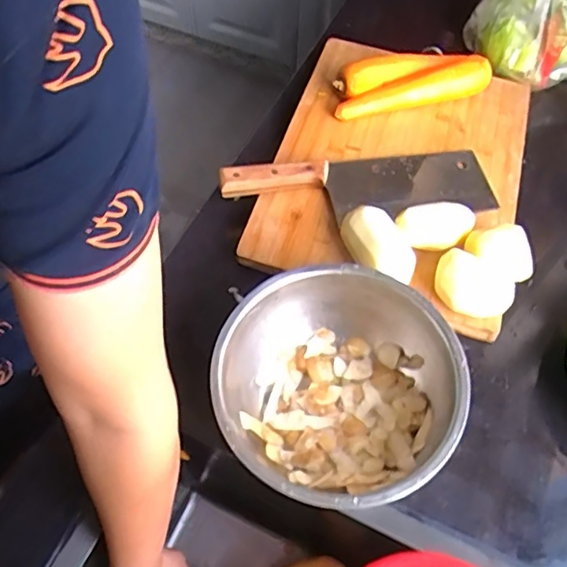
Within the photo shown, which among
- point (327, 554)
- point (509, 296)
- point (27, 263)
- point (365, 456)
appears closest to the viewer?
point (27, 263)

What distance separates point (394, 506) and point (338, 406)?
3.69 inches

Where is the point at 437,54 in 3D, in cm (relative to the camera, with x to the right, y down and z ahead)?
(19.0, -28.2, 69.9)

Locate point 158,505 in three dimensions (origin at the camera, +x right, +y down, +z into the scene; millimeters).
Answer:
(-91, 163, 416)

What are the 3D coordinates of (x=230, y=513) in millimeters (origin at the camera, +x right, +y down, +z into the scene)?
(-60, 261, 646)

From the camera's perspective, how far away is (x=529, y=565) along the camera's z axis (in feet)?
1.510

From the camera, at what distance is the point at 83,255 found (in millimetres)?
237

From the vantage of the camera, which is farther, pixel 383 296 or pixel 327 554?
pixel 327 554

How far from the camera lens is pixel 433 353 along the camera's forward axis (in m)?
0.495

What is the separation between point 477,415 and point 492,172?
26.9cm

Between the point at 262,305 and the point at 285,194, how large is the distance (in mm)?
152

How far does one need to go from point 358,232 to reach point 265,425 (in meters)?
0.197

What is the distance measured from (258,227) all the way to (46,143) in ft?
1.270

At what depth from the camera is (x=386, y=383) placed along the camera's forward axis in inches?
20.45

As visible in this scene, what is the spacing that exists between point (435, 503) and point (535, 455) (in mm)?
104

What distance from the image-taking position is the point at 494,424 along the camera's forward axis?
0.523m

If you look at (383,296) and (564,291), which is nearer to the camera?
(383,296)

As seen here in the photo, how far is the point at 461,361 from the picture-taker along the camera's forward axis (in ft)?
1.507

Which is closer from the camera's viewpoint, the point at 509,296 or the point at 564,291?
the point at 509,296

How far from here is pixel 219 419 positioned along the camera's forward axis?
1.425ft

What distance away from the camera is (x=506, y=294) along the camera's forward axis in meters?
0.545

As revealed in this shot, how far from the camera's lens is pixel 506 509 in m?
0.481

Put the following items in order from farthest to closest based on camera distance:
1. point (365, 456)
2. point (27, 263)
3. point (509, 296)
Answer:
point (509, 296), point (365, 456), point (27, 263)
